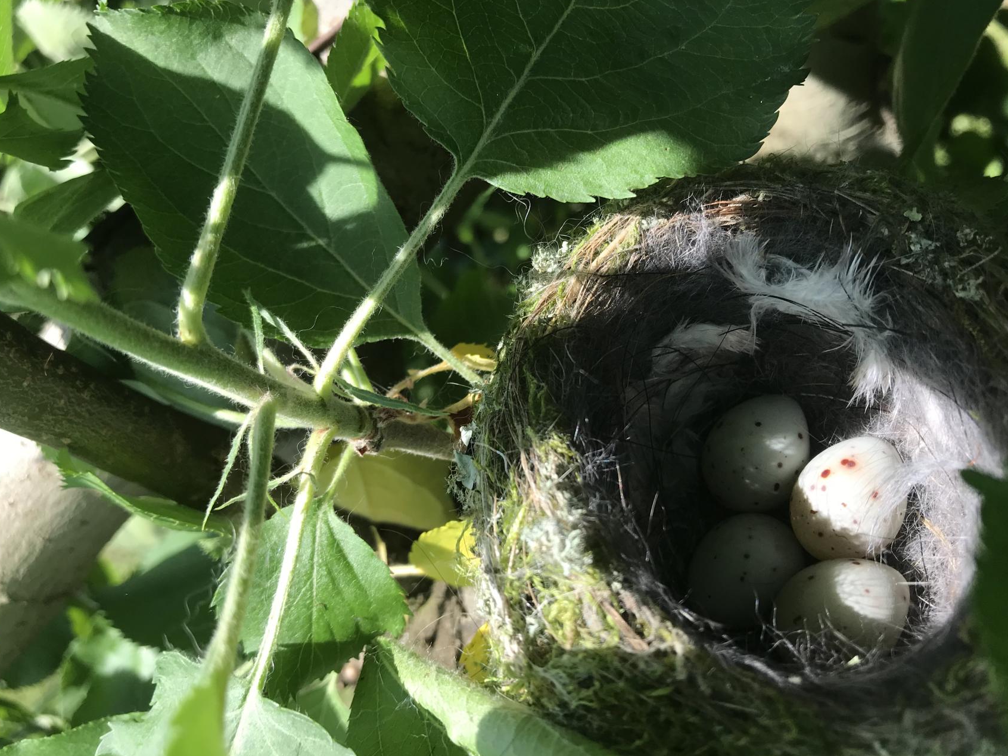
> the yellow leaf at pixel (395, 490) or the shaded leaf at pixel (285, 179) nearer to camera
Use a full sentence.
Between the yellow leaf at pixel (395, 490) and the shaded leaf at pixel (285, 179), the lens is nearest to the shaded leaf.
